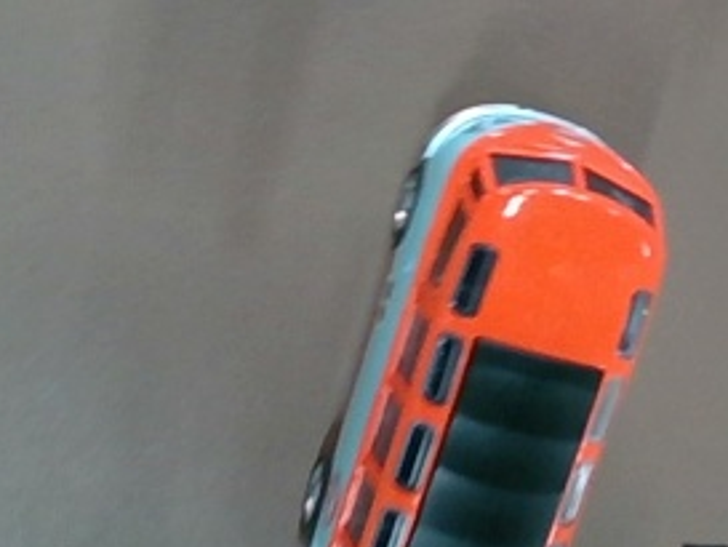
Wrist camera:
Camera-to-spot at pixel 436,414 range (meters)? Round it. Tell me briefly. 0.20 meters.
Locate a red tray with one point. There isn't a red tray in this view.
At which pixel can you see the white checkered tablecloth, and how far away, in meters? I don't see the white checkered tablecloth anywhere in the frame.
